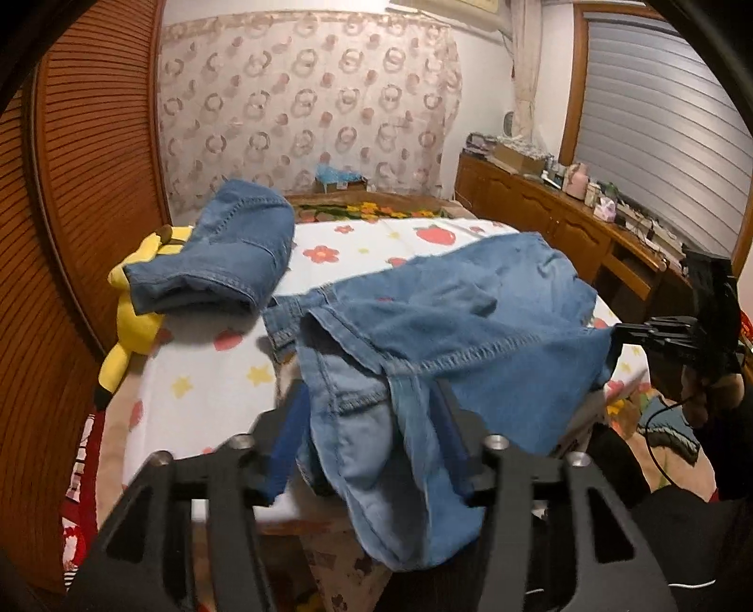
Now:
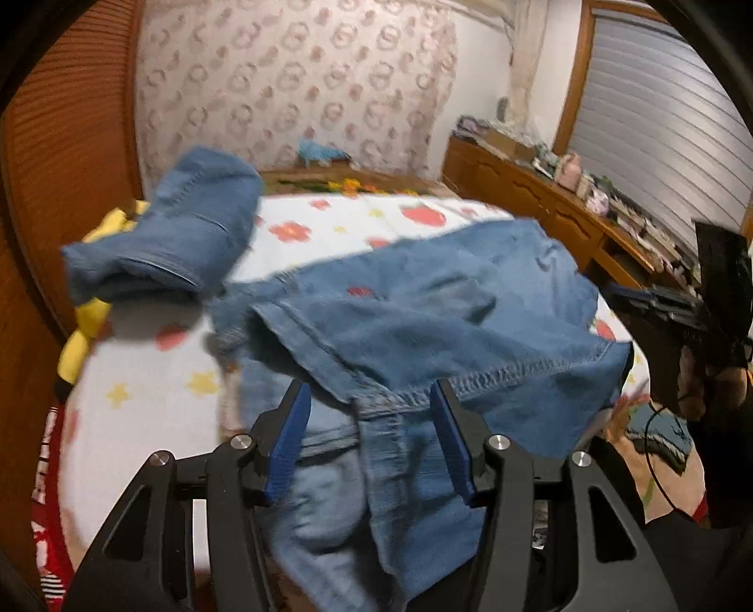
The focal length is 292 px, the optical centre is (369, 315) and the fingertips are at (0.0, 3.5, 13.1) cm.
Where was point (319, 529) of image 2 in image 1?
[358, 466]
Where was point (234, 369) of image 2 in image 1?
[289, 359]
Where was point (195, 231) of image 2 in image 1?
[244, 254]
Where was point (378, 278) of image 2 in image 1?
[398, 289]
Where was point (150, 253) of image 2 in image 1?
[209, 270]
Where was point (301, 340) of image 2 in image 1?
[344, 333]
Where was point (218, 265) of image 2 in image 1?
[266, 282]
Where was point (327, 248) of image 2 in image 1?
[354, 267]
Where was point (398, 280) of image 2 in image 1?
[414, 289]
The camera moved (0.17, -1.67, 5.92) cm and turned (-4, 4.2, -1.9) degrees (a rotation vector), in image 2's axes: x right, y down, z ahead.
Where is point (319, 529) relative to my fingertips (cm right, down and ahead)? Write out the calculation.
In image 1: (358, 466)
Lens distortion: too large to triangulate
Depth by eye ≈ 10.9 cm
Right of the camera ≈ -2.4 cm
Down from the camera ≈ 10.1 cm
From the fingertips = (right, down, depth) − fingertips = (-2.4, 10.1, 10.9) − (0.0, 3.5, 13.1) = (-2.4, 6.6, -2.2) cm
Between the fingers? no
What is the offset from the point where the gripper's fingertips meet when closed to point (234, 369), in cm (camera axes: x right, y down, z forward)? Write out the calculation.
In image 1: (289, 359)
Lens distortion: too large to triangulate
Depth by eye ≈ 18.4 cm
Right of the camera ≈ -9.4 cm
Down from the camera ≈ 3.8 cm
From the fingertips = (right, down, depth) − fingertips = (-9.4, 3.8, 18.4) − (0.0, 3.5, 13.1) = (-9.4, 0.3, 5.3) cm
Between the fingers? no
